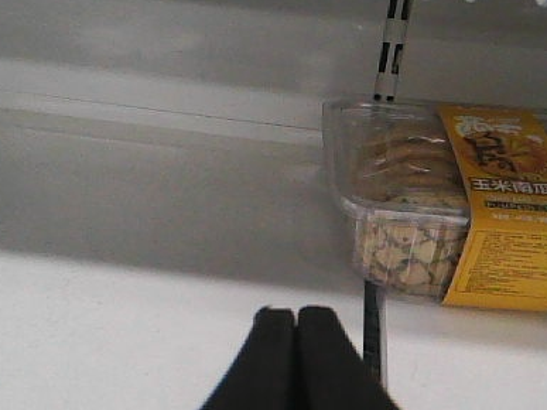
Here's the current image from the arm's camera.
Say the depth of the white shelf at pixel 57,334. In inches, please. 17.5 in
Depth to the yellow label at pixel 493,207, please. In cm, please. 43.0 cm
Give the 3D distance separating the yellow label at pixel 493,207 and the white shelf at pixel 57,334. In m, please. 0.283 m
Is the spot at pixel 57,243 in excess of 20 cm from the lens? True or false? true
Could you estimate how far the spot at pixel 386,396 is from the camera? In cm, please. 8.7 cm
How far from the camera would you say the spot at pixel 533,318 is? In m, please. 0.478 m
